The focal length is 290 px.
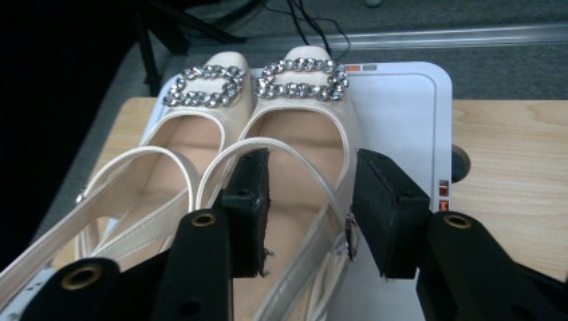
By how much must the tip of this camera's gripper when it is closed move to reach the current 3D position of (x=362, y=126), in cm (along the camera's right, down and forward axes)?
(4.4, -2.9, 8.3)

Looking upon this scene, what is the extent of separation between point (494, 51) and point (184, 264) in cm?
126.0

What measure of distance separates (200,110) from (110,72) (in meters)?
1.444

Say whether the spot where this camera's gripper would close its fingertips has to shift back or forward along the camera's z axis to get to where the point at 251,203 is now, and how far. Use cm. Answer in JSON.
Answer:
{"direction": "back", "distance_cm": 3.7}

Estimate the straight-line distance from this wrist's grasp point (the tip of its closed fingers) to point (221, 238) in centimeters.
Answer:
5.5

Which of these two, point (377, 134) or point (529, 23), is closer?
point (377, 134)

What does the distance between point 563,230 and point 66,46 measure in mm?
1540

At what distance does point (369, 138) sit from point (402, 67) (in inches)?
2.29

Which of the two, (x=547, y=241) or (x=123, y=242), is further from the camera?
(x=547, y=241)

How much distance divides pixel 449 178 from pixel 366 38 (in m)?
1.175

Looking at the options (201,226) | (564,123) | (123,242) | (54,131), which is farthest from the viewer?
(54,131)

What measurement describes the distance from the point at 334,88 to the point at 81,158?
1.429 m

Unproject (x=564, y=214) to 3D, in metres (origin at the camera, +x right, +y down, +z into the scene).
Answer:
(0.272, 0.053, 0.281)

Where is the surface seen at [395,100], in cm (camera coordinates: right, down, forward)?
(7.5, -4.0, 19.5)

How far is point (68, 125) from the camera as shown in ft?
4.039

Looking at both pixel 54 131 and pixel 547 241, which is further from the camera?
pixel 54 131

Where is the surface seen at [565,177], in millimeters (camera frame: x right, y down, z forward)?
(284, 17, 292)

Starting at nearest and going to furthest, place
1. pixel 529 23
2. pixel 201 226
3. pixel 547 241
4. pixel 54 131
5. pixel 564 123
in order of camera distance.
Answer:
pixel 201 226, pixel 547 241, pixel 564 123, pixel 529 23, pixel 54 131

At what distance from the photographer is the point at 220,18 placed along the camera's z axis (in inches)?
59.79

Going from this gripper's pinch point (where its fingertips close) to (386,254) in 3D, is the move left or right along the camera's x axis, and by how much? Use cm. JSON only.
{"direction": "right", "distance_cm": 1.9}

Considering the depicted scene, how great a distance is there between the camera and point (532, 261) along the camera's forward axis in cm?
27.5

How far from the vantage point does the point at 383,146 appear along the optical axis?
185 millimetres

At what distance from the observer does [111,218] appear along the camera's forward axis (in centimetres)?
18.8

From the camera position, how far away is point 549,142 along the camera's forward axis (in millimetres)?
307

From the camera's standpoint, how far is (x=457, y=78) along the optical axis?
999mm

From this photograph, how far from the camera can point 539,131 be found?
1.032 feet

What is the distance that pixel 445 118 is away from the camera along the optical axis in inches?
7.08
